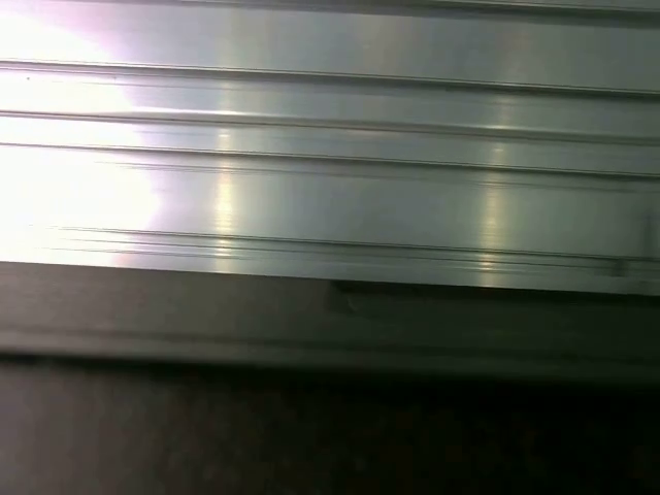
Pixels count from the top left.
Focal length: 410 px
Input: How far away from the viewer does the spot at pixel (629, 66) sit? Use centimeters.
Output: 19.2 cm or so.
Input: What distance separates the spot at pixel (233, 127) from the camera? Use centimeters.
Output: Maybe 20.0 cm.
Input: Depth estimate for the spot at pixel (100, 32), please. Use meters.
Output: Estimated at 0.197 m.
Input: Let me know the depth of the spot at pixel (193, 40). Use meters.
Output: 0.196 m, roughly.
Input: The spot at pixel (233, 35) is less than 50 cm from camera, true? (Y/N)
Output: Y
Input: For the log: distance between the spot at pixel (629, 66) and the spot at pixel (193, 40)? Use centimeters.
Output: Just about 20.9 cm.
